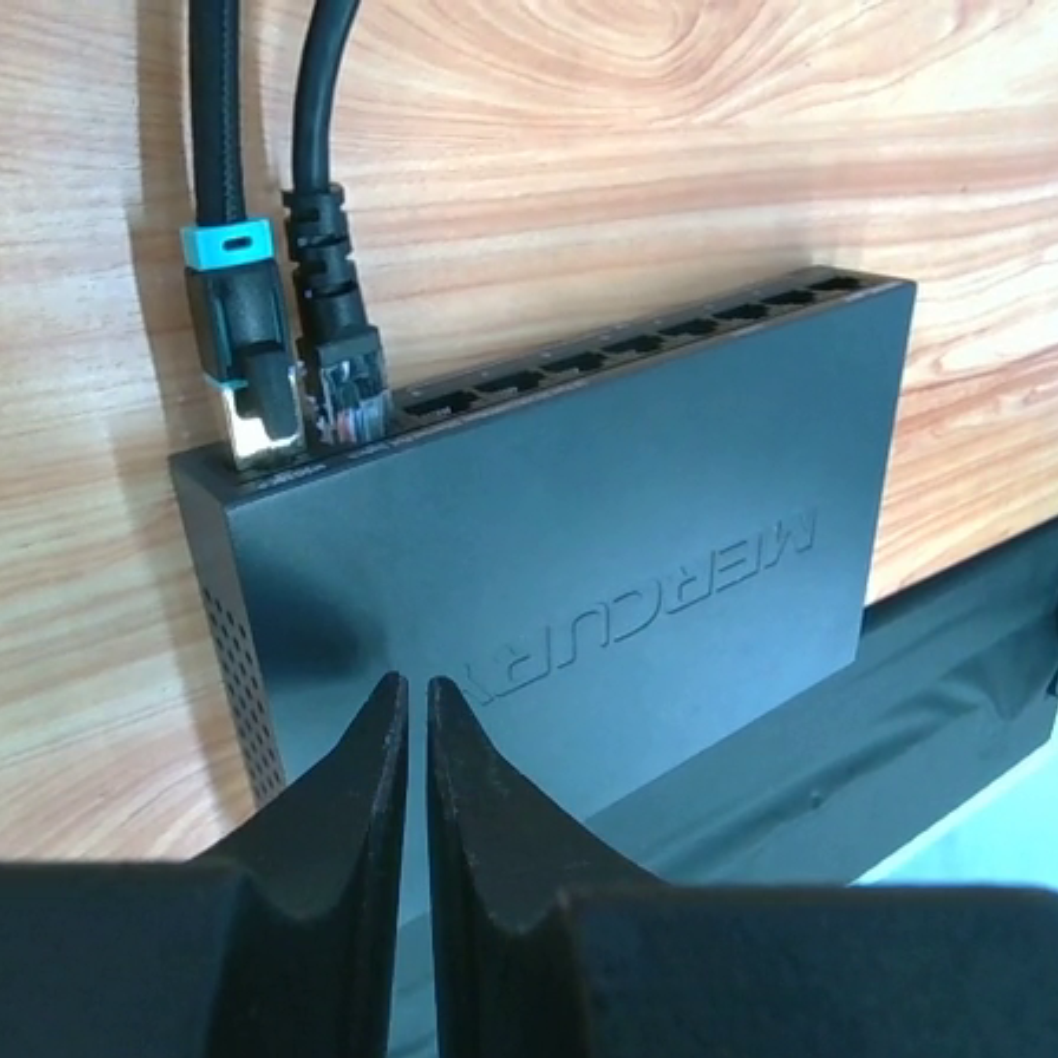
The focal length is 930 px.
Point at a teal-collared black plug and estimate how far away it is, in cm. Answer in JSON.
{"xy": [242, 324], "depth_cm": 12.8}
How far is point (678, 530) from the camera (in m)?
0.182
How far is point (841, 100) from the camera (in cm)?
19.7
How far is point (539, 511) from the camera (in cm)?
16.0
